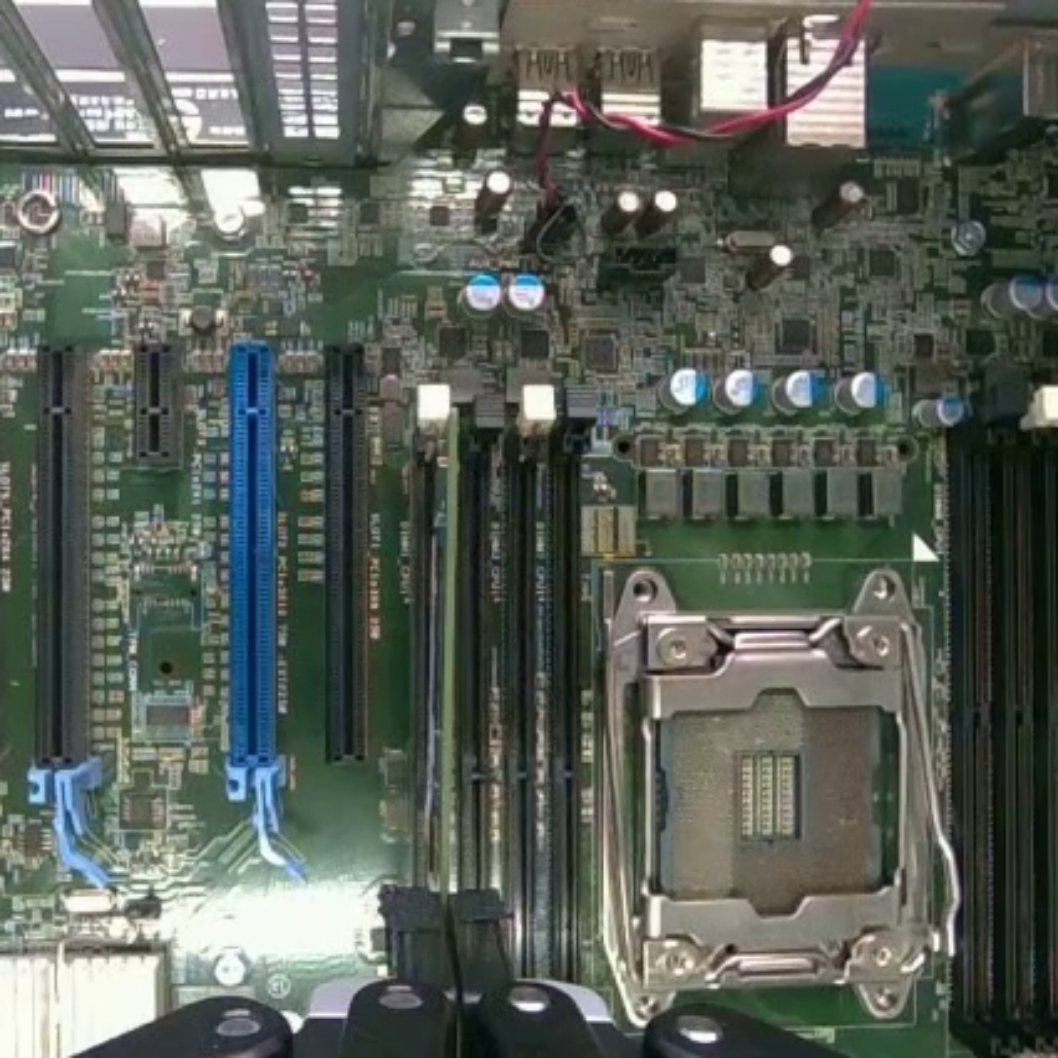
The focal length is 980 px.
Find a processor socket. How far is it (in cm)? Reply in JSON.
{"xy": [771, 818], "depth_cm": 22.1}
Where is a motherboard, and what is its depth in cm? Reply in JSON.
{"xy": [443, 522], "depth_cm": 21.6}
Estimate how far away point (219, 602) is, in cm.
21.7
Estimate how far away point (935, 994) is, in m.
0.224
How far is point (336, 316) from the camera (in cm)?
22.0
